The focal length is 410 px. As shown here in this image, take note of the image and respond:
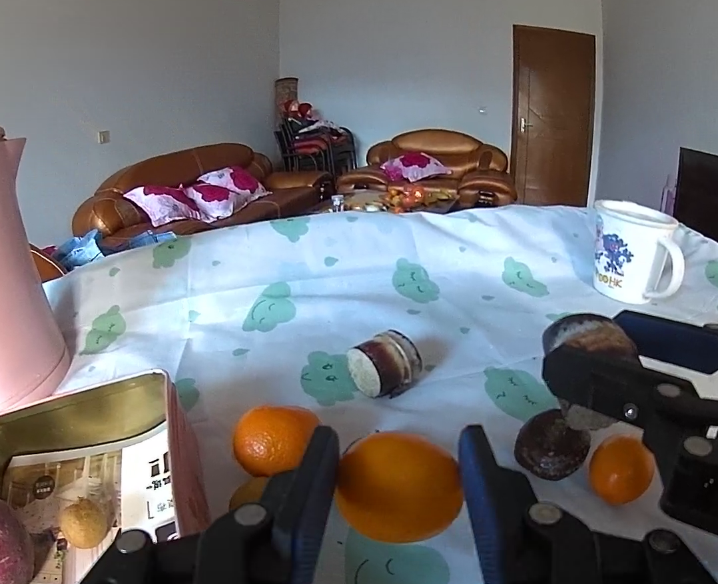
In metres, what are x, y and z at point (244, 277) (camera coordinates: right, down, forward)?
(-0.115, -0.016, 0.396)

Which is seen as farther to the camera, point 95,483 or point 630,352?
point 95,483

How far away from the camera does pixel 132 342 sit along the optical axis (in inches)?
13.13

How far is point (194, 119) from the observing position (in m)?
3.139

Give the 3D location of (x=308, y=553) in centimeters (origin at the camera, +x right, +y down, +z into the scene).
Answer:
(-1.2, 5.3, 7.2)

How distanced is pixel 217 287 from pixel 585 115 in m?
4.415

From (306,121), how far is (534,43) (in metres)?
2.535

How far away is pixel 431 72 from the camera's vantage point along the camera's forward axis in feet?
12.507

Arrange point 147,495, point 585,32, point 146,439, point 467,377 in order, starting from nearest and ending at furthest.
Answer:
point 147,495, point 146,439, point 467,377, point 585,32

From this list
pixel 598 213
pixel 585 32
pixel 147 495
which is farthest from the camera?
pixel 585 32

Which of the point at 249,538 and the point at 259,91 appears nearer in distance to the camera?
the point at 249,538

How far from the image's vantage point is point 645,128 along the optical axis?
2478mm

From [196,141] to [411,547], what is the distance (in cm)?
367.7

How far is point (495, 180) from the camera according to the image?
10.781 ft

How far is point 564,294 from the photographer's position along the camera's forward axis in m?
0.390

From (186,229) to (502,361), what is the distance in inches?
82.12

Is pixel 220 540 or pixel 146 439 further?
pixel 146 439

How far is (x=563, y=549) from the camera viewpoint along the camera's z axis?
0.189 feet

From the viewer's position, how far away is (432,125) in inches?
158.21

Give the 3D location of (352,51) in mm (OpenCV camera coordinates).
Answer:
(-137, -2672, 3950)

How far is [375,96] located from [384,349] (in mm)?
4403

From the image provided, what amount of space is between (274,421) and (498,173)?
143.57 inches

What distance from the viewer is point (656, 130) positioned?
7.526 feet
